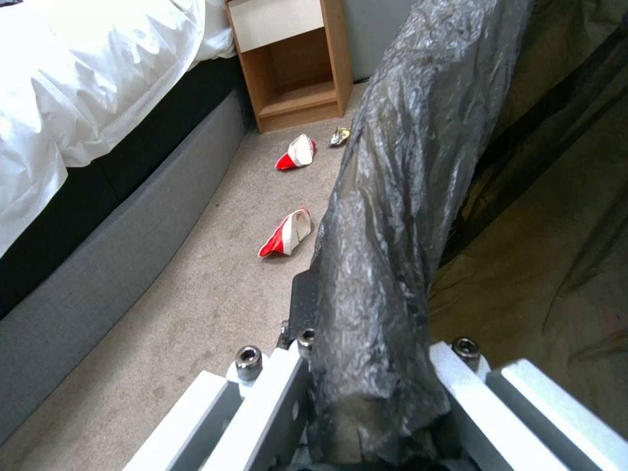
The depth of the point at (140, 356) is 66.3 cm.
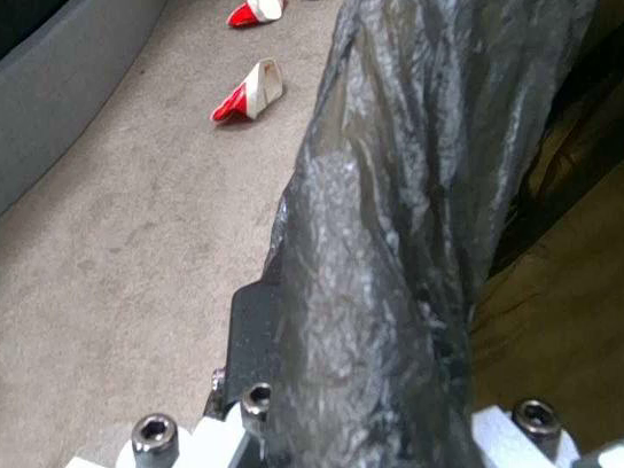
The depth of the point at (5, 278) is 79.1 cm.
